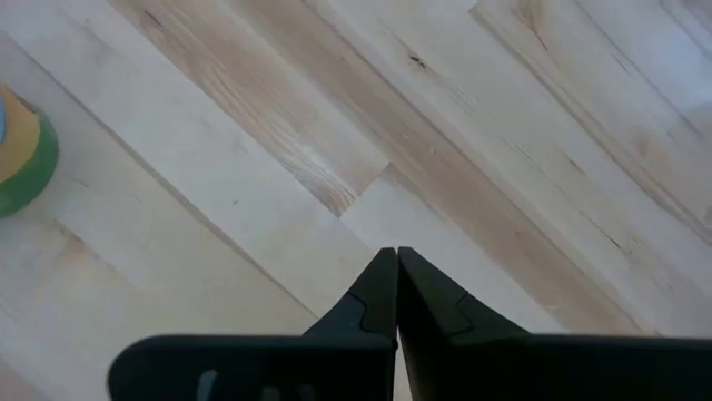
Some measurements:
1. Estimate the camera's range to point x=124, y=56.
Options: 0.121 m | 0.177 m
0.177 m
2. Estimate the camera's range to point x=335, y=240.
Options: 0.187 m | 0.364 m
0.187 m
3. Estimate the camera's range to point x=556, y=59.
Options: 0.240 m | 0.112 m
0.240 m
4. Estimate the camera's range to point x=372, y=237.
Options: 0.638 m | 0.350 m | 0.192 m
0.192 m
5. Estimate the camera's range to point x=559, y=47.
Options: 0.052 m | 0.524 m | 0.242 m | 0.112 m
0.242 m
